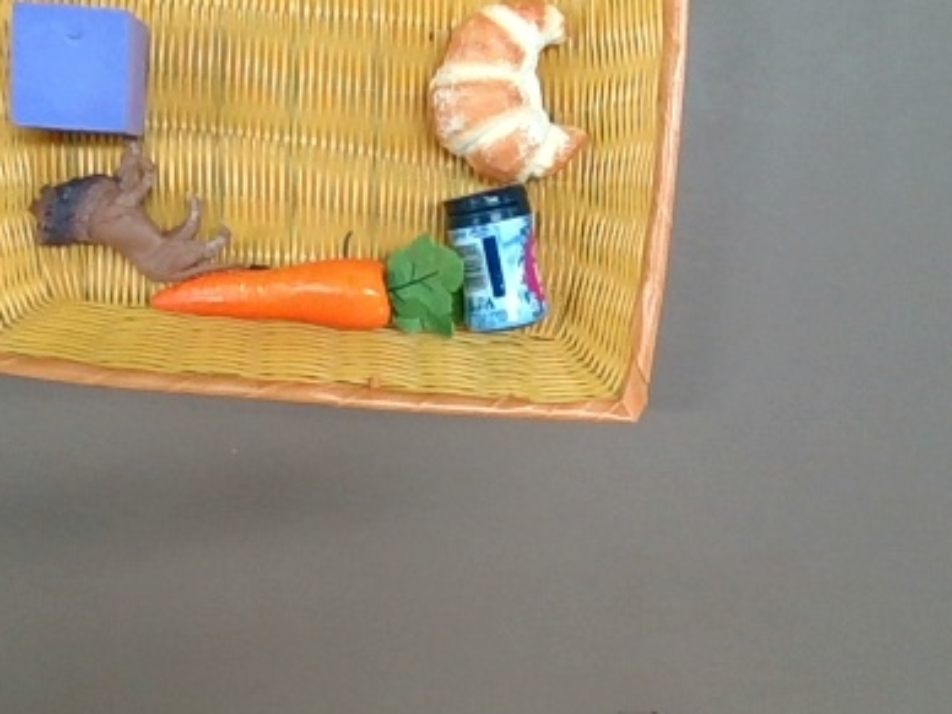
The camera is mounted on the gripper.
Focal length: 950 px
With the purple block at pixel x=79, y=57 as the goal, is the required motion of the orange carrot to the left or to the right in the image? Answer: left
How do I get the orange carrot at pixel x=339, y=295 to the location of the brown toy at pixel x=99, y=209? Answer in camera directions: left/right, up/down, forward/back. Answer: left 13.5cm; up 4.8cm; back 0.9cm
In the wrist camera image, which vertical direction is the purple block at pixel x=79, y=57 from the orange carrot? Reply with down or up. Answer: up
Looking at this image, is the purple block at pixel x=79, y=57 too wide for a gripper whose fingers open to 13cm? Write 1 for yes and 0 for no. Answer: 0
